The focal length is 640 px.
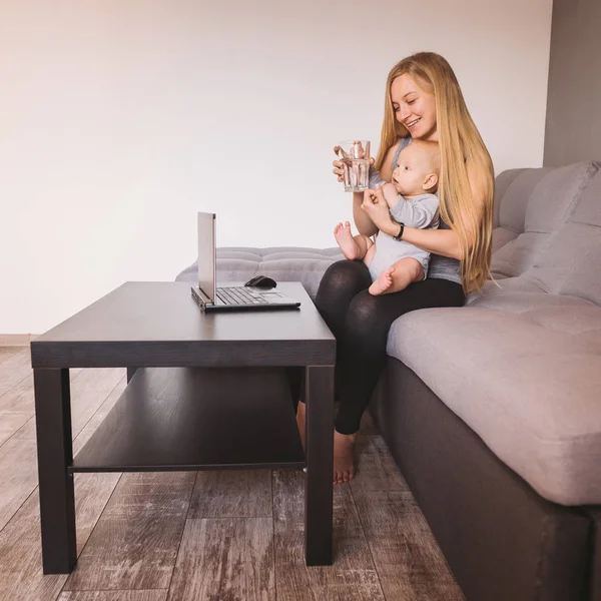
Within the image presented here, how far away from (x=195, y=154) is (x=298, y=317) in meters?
2.09

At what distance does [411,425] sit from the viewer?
143cm

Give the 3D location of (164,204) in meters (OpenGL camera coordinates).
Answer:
(-0.70, 0.49, -3.29)

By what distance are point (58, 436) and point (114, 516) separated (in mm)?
363

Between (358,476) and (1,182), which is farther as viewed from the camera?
(1,182)

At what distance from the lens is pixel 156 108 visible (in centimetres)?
323

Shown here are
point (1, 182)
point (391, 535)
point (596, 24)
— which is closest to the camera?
point (391, 535)

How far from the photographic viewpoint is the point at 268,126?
3.26 meters

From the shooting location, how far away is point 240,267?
2.25 metres

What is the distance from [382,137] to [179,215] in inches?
66.1

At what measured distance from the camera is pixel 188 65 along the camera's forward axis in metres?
3.20

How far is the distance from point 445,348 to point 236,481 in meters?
0.71

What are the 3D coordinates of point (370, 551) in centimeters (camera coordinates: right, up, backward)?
(14, -51, -132)

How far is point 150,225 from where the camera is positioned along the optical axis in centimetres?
331

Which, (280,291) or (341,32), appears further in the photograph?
(341,32)

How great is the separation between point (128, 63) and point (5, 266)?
1.21m

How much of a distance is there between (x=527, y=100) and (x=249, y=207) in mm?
1521

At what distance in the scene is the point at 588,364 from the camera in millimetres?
1012

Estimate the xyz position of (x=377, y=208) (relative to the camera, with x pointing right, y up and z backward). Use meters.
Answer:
(0.19, 0.23, -1.63)

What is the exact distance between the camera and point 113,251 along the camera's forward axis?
3328mm

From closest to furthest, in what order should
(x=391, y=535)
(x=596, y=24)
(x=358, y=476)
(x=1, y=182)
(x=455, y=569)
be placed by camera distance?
1. (x=455, y=569)
2. (x=391, y=535)
3. (x=358, y=476)
4. (x=596, y=24)
5. (x=1, y=182)

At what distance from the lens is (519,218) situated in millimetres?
2363

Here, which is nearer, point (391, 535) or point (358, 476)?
point (391, 535)
